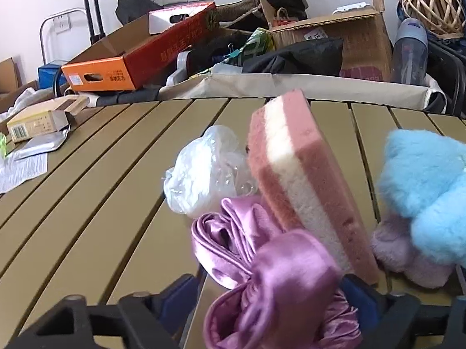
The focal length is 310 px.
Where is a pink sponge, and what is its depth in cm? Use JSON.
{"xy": [297, 173], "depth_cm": 11.7}
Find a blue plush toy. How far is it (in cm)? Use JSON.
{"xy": [434, 180], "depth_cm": 13.5}
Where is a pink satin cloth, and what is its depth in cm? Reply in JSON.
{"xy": [283, 304], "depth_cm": 11.4}
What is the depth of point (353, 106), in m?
0.410
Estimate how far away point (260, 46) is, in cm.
58.1
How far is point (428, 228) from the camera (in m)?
0.128
